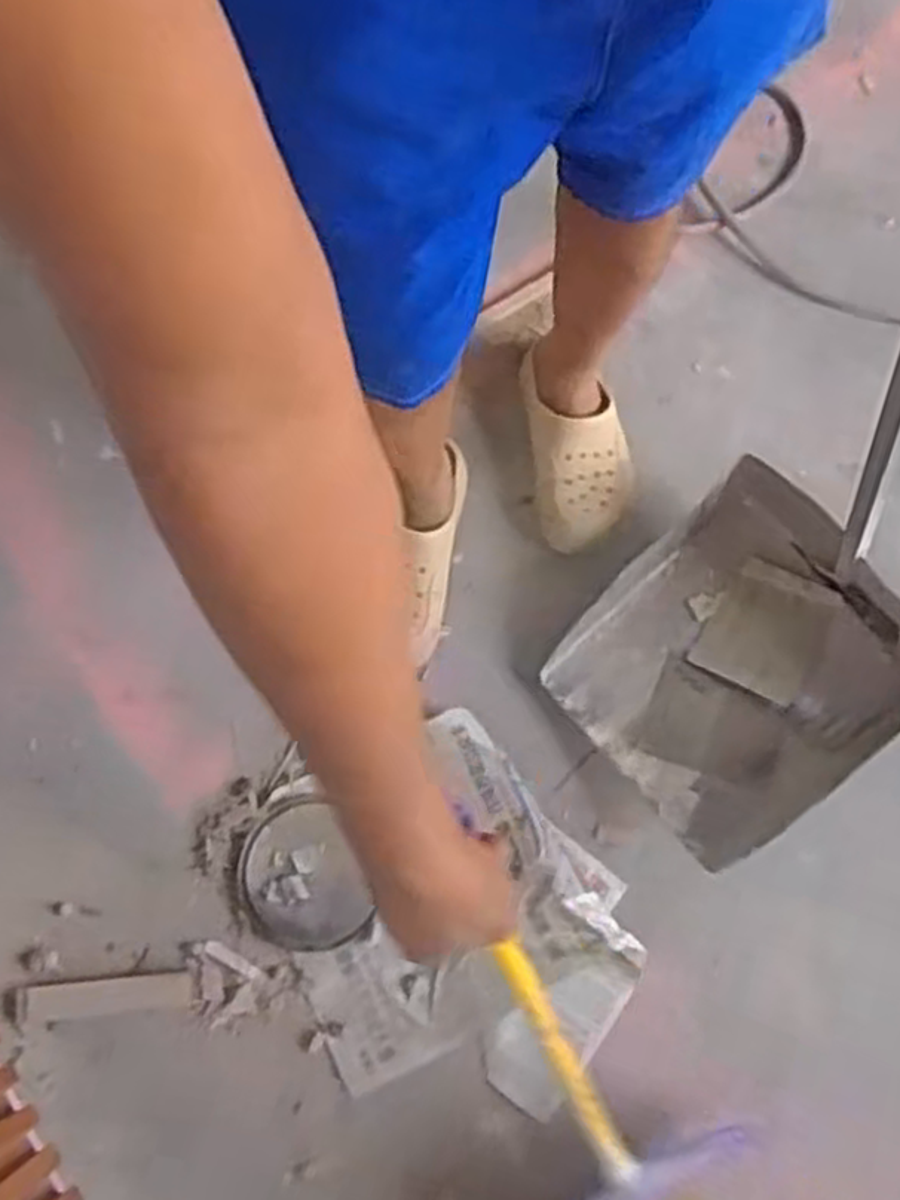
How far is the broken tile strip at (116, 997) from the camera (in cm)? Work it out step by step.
Edge pixels: (13, 1007), (196, 987)
Physical span ~ 18.7 cm
Span in the image = sqrt((196 - 13)**2 + (1007 - 987)**2) = 184 px
Focal length ~ 1050 px
Distance = focal length * physical span / span in the image = 1050 * 18.7 / 184 = 106.7 cm
